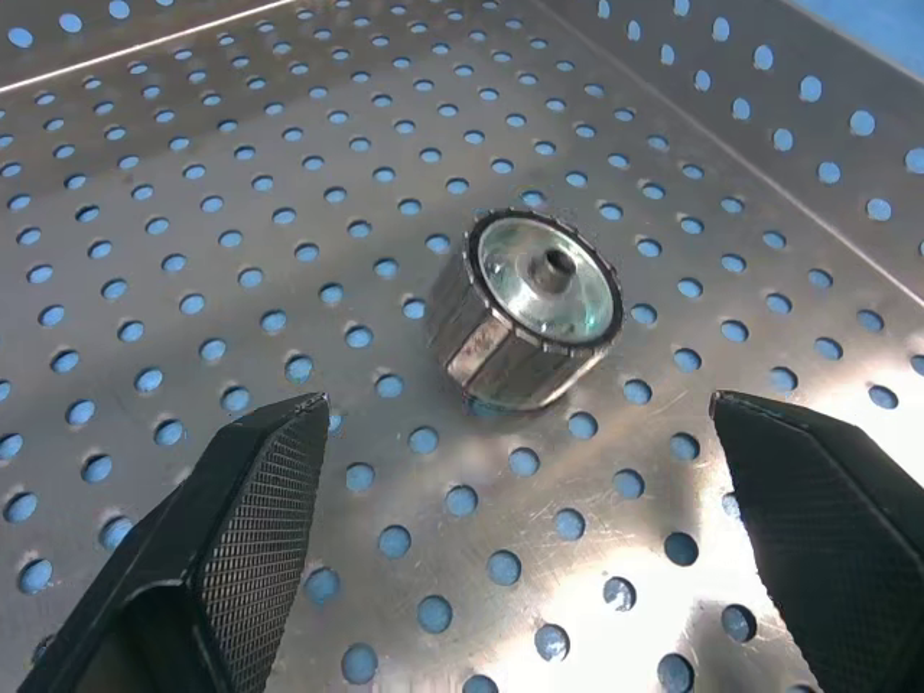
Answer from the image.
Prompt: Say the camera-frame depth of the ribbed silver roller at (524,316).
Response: Along the camera's viewing axis, the ribbed silver roller at (524,316) is 0.105 meters out.

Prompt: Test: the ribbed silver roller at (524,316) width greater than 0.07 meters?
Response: no

